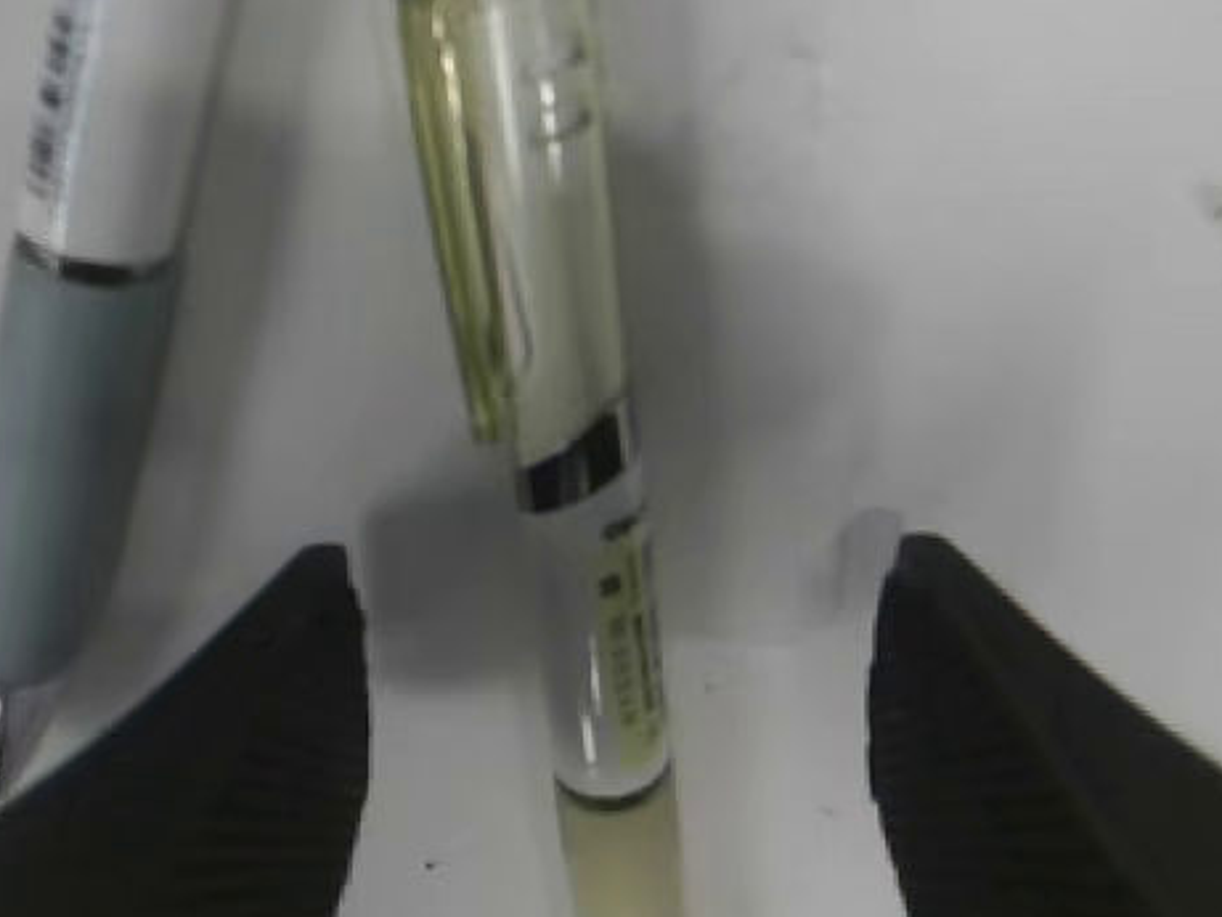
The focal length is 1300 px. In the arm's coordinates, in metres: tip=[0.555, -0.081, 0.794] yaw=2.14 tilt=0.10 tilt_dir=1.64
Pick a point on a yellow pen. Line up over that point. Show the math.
Yellow pen: pixel (568, 518)
Spot straight below the gripper: (613, 578)
Offset right in the image ≈ -0.004 m
Offset up in the image ≈ 0.014 m
Image right, in the arm's axes = (cos(yaw), sin(yaw)) = (cos(2.14), sin(2.14)) = (-0.539, 0.842)
Image up, in the arm's axes = (-sin(yaw), cos(yaw)) = (-0.842, -0.539)
Move = offset right × image right + offset up × image up = -0.004 × (-0.539, 0.842) + 0.014 × (-0.842, -0.539) = (-0.010, -0.011) m
Goal = tip + move = (0.555, -0.081) + (-0.010, -0.011) = (0.545, -0.092) m
Length of the move = √((-0.010)² + (-0.011)²) = 0.015 m
Lined up already (within 0.02 m)? 0.015 < 0.02, so yes
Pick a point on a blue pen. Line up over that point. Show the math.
Blue pen: pixel (91, 253)
Spot straight below the gripper: (613, 578)
Offset right in the image ≈ -0.040 m
Offset up in the image ≈ 0.036 m
Image right, in the arm's axes = (cos(yaw), sin(yaw)) = (cos(2.14), sin(2.14)) = (-0.539, 0.842)
Image up, in the arm's axes = (-sin(yaw), cos(yaw)) = (-0.842, -0.539)
Move = offset right × image right + offset up × image up = -0.040 × (-0.539, 0.842) + 0.036 × (-0.842, -0.539) = (-0.009, -0.053) m
Goal = tip + move = (0.555, -0.081) + (-0.009, -0.053) = (0.546, -0.134) m
Length of the move = √((-0.009)² + (-0.053)²) = 0.054 m
Lined up already (within 0.02 m)? 0.054 ≥ 0.02, so no
